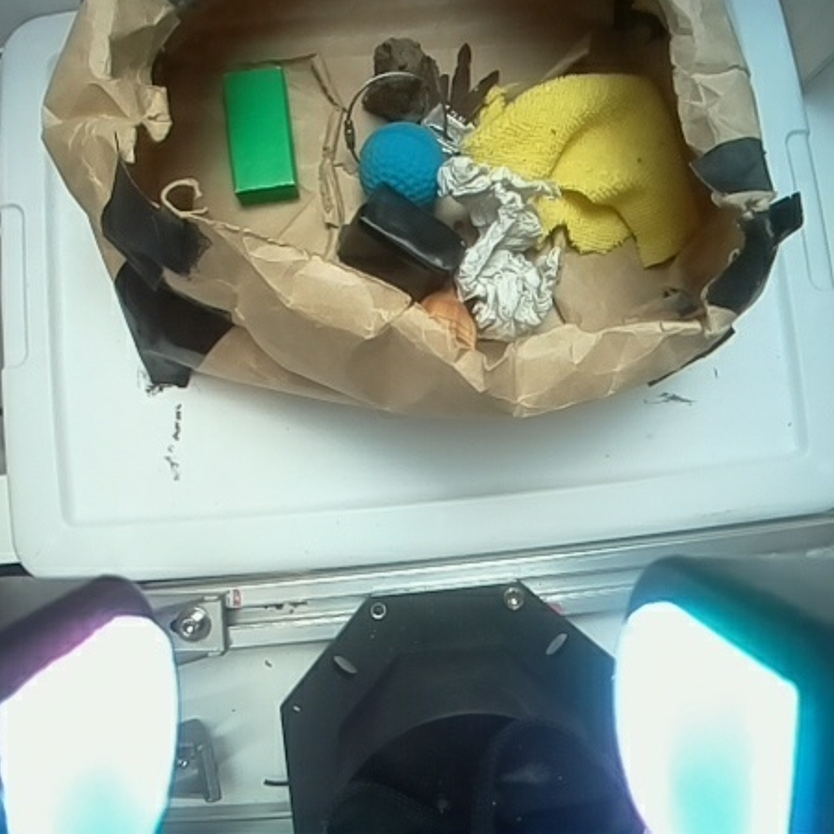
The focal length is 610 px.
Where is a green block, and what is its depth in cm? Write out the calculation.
Position in the image: (260, 132)
Endpoints: (228, 138), (291, 132)
Span in pixels = √((291 − 228)² + (138 − 132)²) = 63 px
Real span ≈ 3.2 cm
Depth = focal length × real span ÷ span in pixels = 610 × 3.2 ÷ 63 = 31.0 cm
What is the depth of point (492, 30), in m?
0.30
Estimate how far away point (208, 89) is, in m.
0.31
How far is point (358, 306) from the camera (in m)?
0.20
